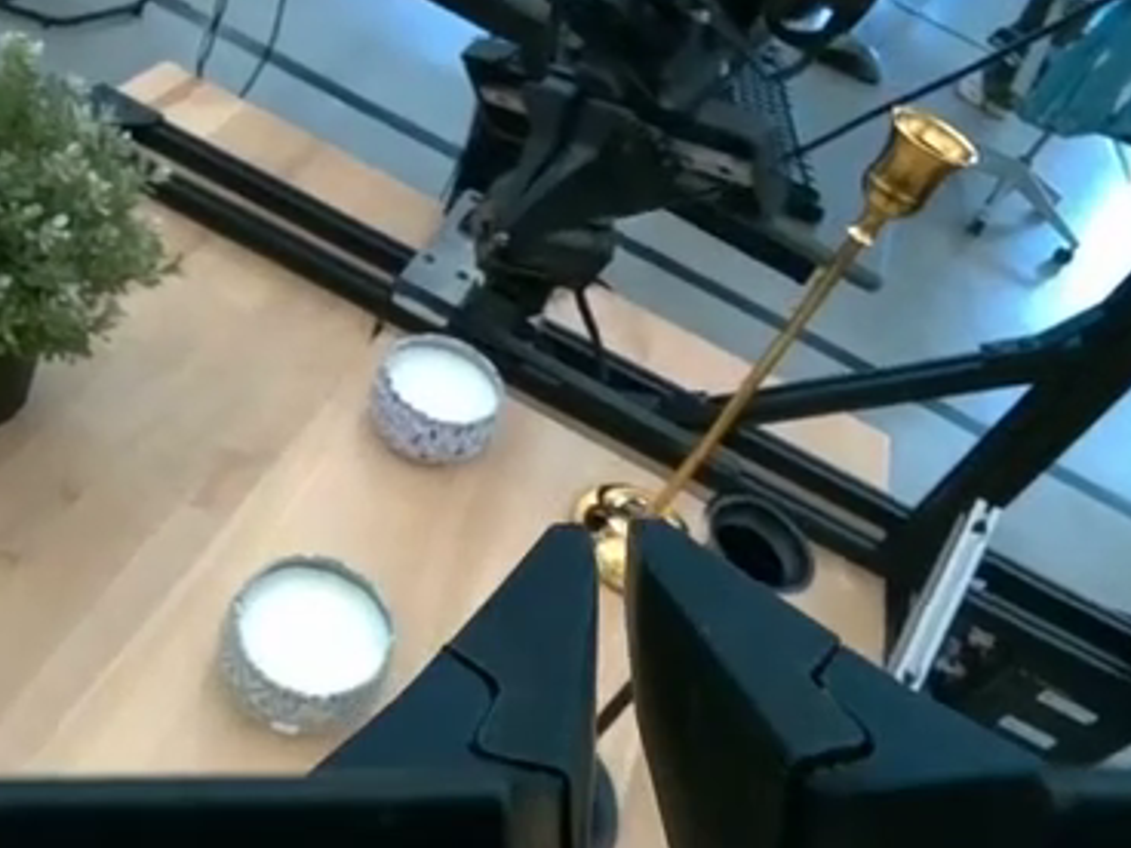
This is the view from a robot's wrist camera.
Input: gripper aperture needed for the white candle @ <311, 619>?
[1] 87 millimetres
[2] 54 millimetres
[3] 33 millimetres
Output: 2
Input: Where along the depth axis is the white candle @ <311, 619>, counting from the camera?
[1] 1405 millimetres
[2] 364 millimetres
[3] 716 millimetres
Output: 2
